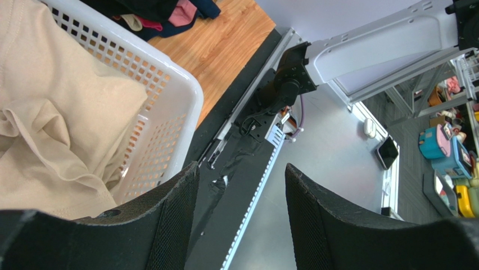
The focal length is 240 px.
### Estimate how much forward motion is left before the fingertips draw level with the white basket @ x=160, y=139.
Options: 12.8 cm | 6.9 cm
12.8 cm

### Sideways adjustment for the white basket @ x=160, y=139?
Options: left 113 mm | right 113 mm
left 113 mm

